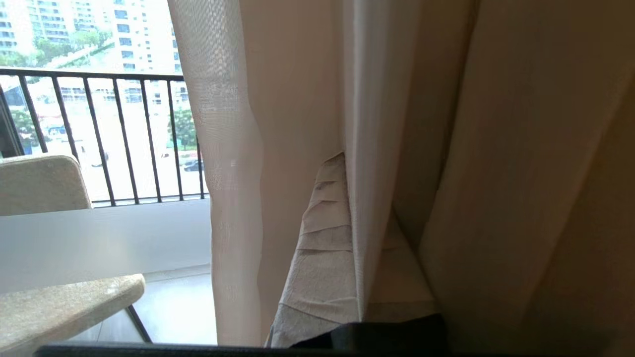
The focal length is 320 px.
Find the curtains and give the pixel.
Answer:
[367,123]

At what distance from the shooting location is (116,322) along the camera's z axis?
1.436 m
